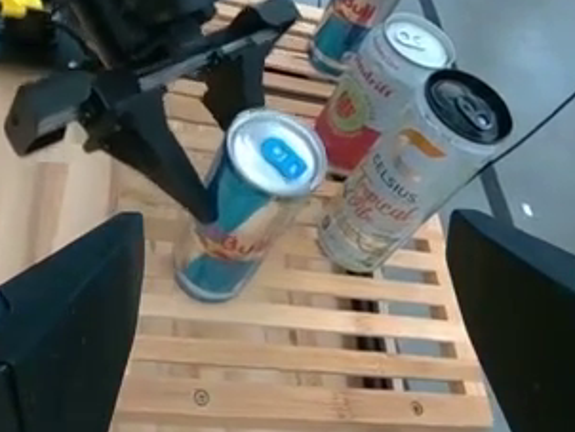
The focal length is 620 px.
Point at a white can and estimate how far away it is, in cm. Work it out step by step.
Position in the image: (429, 155)
Opposite edges: (376, 145), (444, 200)
Size in the image = sqrt((444 - 376)^2 + (200 - 145)^2) = 87 px
Physical size: about 5.1 cm
Distance = focal length * physical size / size in the image = 620 * 5.1 / 87 = 36.3 cm
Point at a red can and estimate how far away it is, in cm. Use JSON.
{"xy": [408, 50], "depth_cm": 42.6}
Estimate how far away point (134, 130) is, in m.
0.306
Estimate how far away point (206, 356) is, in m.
0.369
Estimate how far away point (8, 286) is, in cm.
7.5
